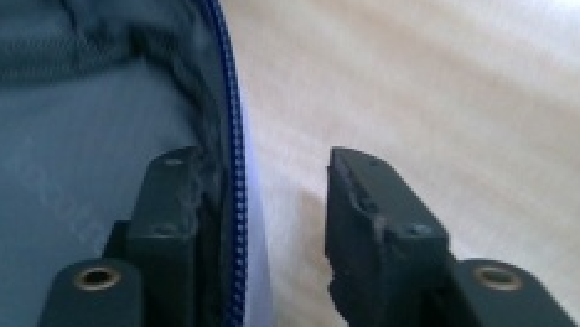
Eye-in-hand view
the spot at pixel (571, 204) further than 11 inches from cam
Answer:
no
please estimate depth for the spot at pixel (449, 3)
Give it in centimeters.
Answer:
about 14.6 centimeters
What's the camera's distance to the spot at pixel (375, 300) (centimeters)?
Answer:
about 7.7 centimeters
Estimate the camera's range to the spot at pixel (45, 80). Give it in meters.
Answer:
about 0.107 meters
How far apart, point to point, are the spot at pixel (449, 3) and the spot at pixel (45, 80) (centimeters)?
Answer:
about 10.2 centimeters
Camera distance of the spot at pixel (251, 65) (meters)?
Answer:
about 0.135 meters
